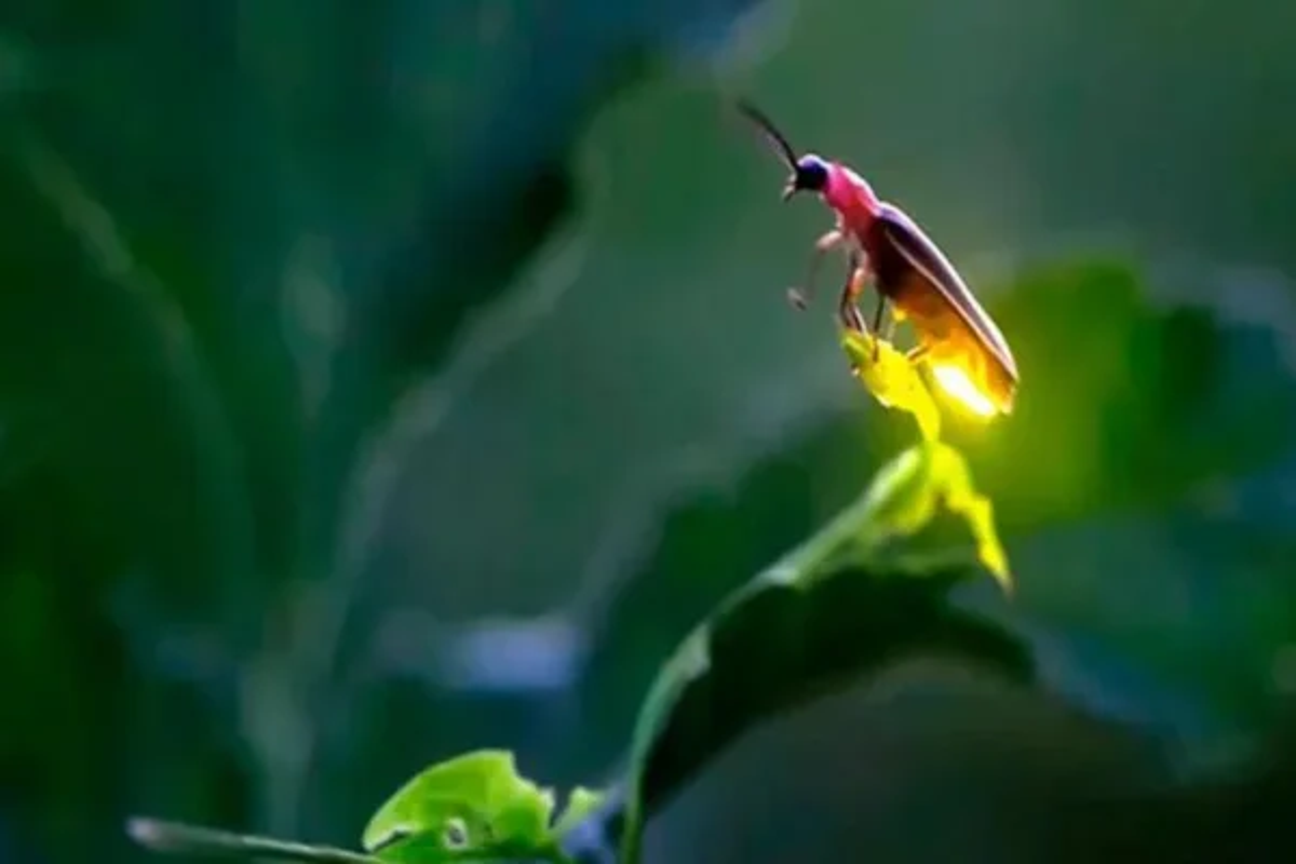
(1) Longest visible extent of the insect body? (in millimetres) A rough figure will do.
Solution: Roughly 16 millimetres
(2) What width must the gripper clear to close on the insect body? (in millimetres) A rough figure will do.
Solution: Roughly 4 millimetres
